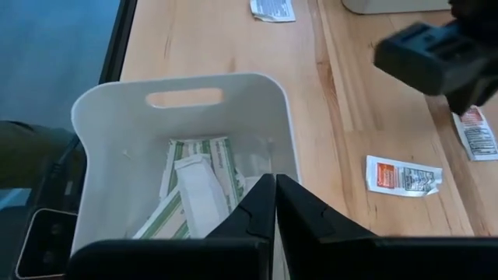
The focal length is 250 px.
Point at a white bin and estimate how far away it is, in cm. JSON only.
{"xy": [102, 133], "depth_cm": 18.6}
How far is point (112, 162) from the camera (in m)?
0.20
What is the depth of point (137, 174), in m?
0.21
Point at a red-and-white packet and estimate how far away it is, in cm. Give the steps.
Location: (403, 176)
Edges: (365, 172), (439, 185)
Span in the image = sqrt((439 - 365)^2 + (185 - 172)^2) = 75 px
Real span ≈ 6.3 cm
Depth = focal length * real span / span in the image = 250 * 6.3 / 75 = 21.0 cm
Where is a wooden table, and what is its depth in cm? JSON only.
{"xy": [218, 39], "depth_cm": 28.9}
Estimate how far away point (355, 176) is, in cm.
22.1
